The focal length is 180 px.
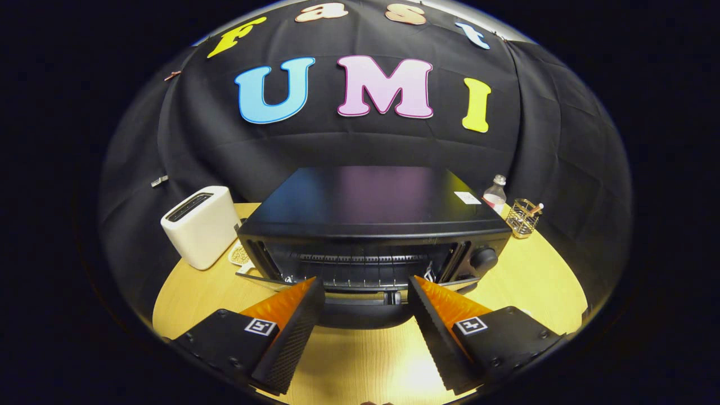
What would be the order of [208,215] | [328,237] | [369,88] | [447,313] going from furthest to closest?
1. [369,88]
2. [208,215]
3. [328,237]
4. [447,313]

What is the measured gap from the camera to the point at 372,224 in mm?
192

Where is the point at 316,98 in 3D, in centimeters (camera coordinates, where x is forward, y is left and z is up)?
(53.3, 17.5, 46.4)

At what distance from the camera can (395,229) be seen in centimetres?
18.3

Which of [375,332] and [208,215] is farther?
[208,215]

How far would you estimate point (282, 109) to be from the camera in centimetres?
53.1

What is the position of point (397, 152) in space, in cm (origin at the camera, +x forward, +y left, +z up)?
(69.0, -12.9, 26.0)

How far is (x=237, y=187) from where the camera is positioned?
65.6cm

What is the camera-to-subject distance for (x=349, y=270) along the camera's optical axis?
33.3 cm

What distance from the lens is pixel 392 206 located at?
0.725 ft

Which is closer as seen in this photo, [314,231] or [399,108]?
[314,231]

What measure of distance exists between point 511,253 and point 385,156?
585 millimetres

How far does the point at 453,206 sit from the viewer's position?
223 mm

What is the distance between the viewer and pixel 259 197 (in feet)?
2.311

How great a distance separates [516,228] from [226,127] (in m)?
1.121

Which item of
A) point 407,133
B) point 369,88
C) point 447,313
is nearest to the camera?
point 447,313

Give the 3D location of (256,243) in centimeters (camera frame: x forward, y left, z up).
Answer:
(18.7, 12.8, -4.6)

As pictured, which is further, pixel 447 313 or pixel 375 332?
pixel 375 332

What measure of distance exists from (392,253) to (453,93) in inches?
30.41

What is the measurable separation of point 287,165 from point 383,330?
0.683m

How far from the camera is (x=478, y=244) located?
0.185 metres

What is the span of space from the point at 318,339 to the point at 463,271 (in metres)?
0.255

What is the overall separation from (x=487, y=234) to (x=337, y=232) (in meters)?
0.169
